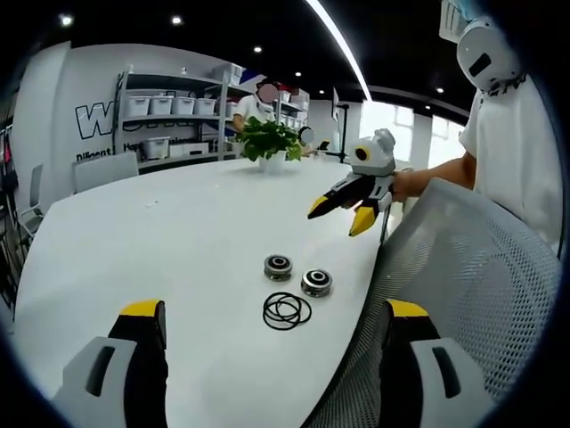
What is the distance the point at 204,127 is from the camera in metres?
2.505

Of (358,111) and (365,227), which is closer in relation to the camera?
(365,227)

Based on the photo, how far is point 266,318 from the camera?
7.70 inches

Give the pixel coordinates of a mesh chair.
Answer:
[463,267]

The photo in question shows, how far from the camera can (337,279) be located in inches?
10.52

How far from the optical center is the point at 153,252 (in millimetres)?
282

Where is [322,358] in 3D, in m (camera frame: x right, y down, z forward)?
(0.040, 0.143, 0.149)

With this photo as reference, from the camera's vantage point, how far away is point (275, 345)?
16.4cm

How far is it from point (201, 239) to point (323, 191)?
0.522 meters

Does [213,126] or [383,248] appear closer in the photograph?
[383,248]

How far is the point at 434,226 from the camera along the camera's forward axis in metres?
0.216

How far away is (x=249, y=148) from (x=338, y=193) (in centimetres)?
70.2

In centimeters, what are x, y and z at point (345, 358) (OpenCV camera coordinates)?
(6.5, 14.7, 15.0)

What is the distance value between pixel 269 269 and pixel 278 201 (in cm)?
34.4

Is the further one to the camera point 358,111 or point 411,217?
point 358,111

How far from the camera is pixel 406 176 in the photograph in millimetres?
313

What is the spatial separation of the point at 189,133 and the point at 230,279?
288.8cm

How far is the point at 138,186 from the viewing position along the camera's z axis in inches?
25.93
